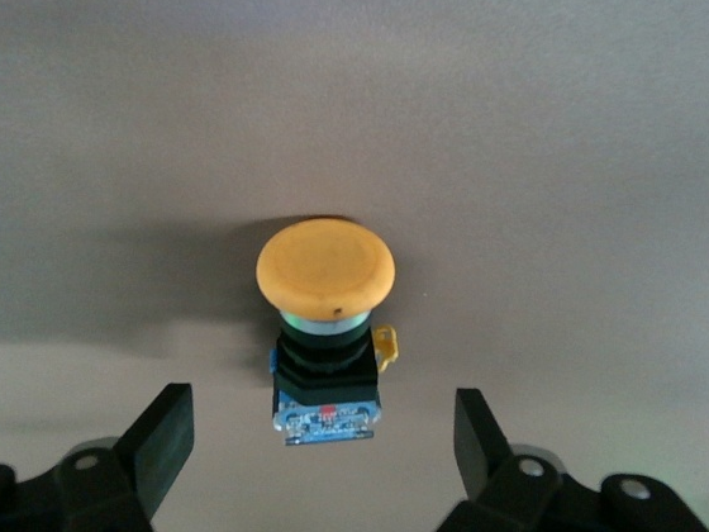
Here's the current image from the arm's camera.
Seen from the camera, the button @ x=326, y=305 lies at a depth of 13 centimeters.
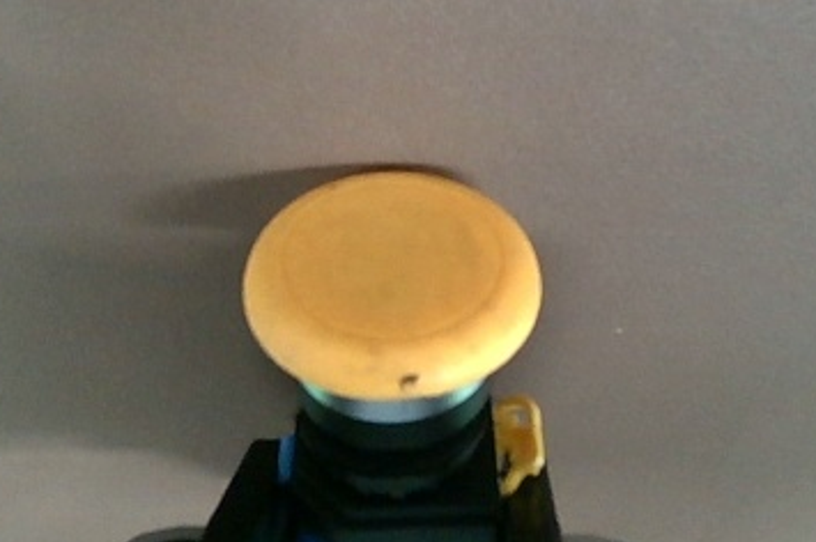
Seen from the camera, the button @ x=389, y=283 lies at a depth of 11 centimeters.
